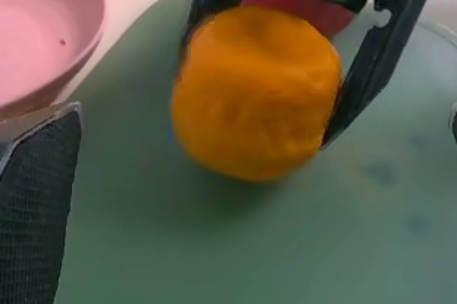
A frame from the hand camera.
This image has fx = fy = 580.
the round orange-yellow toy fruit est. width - 6 centimeters
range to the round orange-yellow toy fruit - 21 centimeters
